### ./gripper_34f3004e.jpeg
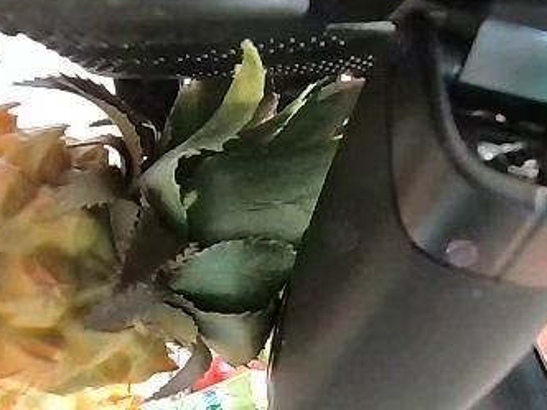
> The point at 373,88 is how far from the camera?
0.061m
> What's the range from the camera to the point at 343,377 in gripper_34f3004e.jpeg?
0.074m
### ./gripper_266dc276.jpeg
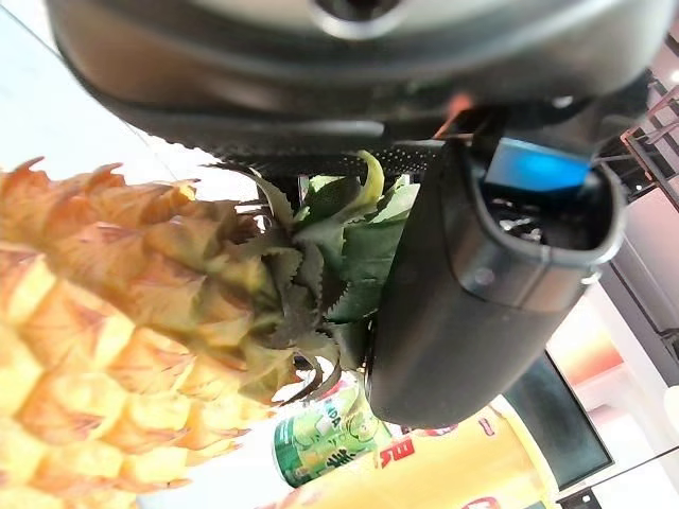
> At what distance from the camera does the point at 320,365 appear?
0.098m
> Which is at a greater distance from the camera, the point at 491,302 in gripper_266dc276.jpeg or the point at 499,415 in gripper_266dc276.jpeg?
the point at 499,415 in gripper_266dc276.jpeg
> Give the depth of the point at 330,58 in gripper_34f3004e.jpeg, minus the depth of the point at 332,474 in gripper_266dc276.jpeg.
-0.160m
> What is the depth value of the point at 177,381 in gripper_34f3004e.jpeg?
0.096m
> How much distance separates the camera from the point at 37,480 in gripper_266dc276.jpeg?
0.072m
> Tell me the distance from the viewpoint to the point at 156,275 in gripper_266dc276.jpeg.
0.078m
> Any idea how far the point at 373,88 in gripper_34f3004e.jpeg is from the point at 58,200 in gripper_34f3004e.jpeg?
0.057m
